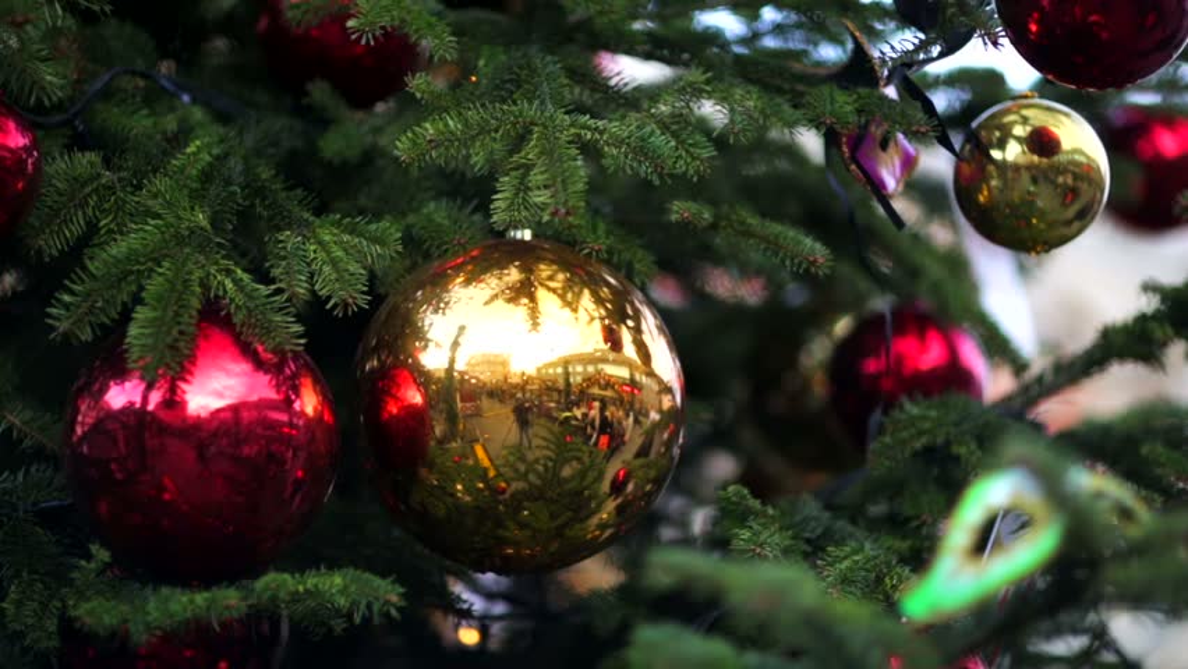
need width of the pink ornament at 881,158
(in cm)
4.2
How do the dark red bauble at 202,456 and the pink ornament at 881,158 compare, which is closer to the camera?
dark red bauble
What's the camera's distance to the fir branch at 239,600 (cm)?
88.3
